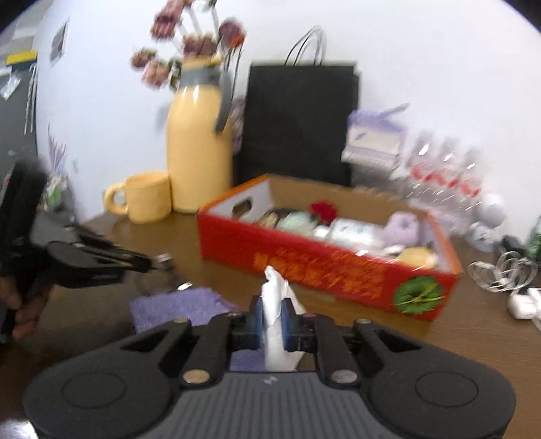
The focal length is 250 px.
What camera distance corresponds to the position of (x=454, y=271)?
215mm

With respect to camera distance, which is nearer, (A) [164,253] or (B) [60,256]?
(B) [60,256]

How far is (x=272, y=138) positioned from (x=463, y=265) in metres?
0.469

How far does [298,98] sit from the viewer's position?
46.0cm

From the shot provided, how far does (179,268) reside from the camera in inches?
12.53

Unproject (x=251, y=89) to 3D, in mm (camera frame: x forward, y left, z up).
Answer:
(495, 46, 349)

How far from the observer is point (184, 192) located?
464 mm

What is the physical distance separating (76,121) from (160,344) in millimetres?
1655

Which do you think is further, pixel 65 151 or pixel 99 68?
pixel 65 151

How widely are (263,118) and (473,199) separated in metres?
0.509

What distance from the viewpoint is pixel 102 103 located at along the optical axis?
87.2cm

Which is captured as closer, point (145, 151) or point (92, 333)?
point (92, 333)

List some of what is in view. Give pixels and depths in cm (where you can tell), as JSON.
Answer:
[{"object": "black paper bag", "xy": [298, 122], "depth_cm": 48.2}, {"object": "crumpled white tissue", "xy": [276, 304]}, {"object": "cream mug", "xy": [145, 198], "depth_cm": 41.7}, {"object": "tall cream thermos", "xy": [199, 149], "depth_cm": 42.8}, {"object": "red cardboard box", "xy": [325, 267], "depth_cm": 27.0}]

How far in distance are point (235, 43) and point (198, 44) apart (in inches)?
4.22

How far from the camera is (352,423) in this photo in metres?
0.039

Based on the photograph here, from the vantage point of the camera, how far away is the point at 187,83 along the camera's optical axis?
0.390 metres

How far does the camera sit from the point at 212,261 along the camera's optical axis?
0.339 metres

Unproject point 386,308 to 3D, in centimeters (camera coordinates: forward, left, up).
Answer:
(26.2, -13.2, -7.6)
